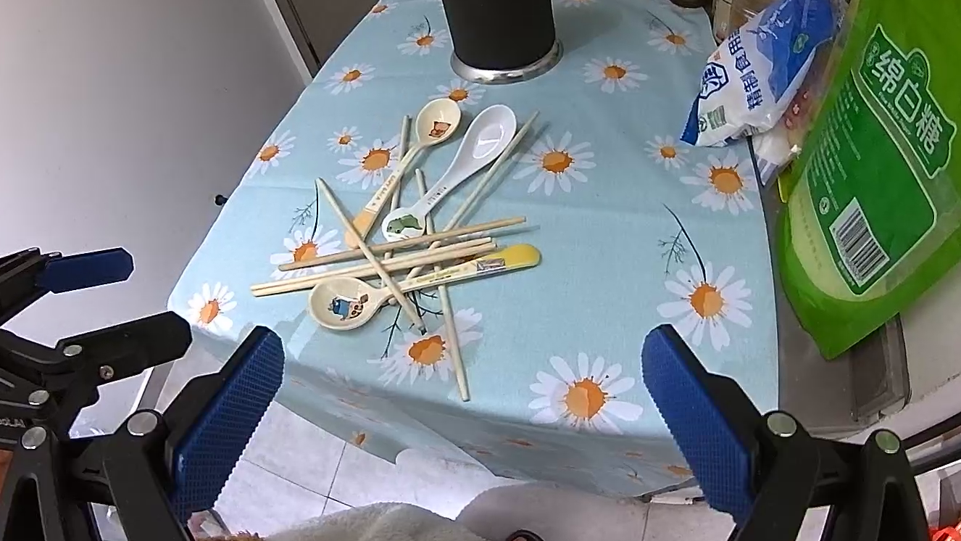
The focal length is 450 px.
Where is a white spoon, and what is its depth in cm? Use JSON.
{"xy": [494, 125], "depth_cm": 35.5}
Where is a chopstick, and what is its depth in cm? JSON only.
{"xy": [406, 304], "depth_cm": 27.1}
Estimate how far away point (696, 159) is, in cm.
31.1
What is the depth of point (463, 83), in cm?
43.2
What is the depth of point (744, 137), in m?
0.313
